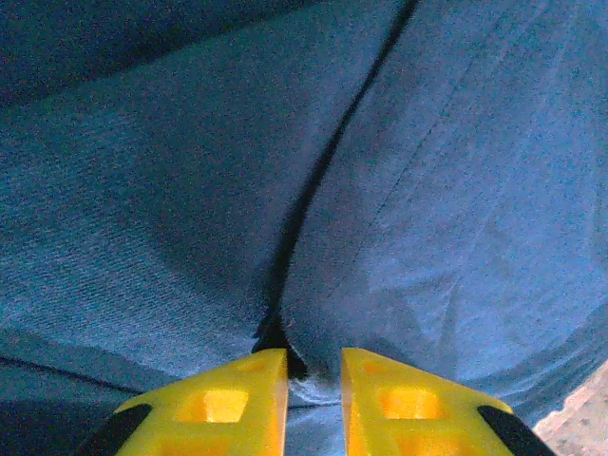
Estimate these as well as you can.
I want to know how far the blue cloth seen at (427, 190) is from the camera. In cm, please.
It's 10.5 cm away.
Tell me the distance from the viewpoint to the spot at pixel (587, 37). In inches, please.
Around 4.5 in.
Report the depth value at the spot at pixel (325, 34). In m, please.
0.070 m.
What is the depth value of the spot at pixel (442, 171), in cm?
10.4 cm.
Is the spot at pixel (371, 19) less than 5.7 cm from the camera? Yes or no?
no
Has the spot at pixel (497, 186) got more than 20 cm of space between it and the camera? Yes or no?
no
